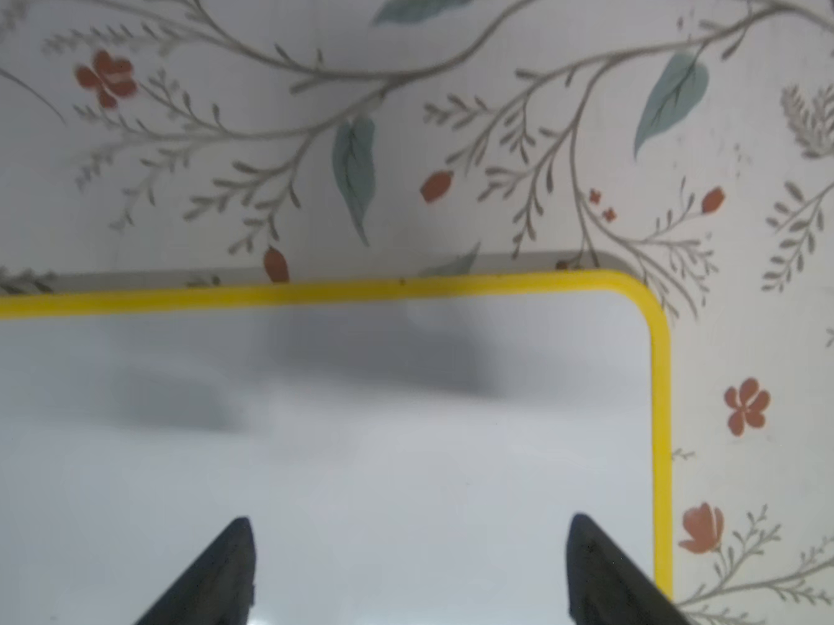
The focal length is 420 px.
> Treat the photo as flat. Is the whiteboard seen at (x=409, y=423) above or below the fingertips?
above
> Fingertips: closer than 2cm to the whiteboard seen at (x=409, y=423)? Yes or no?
no
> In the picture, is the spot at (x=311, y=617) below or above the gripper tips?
below
